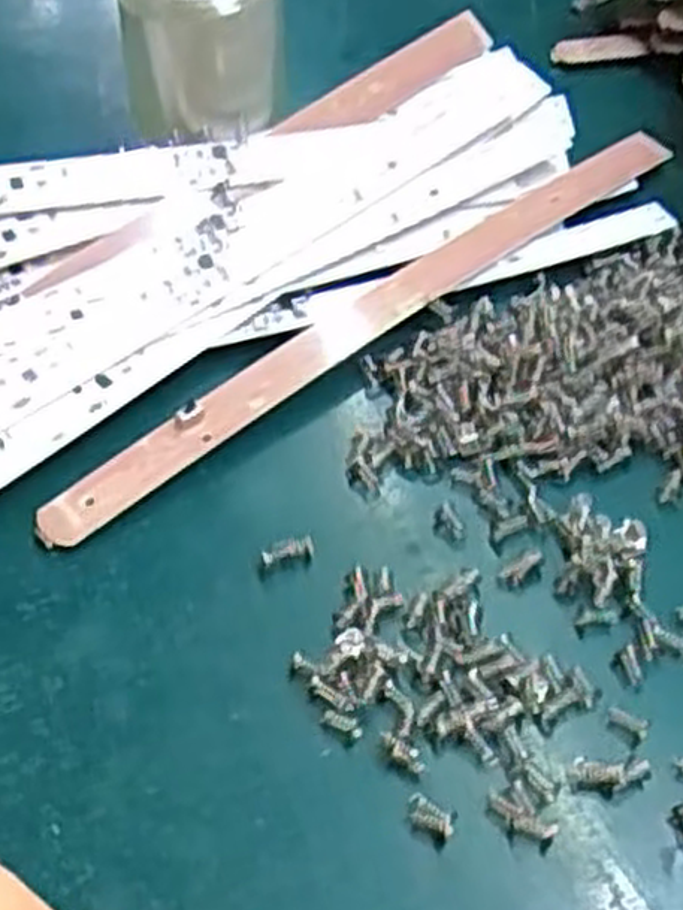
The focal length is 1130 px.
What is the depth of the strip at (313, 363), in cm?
38.8
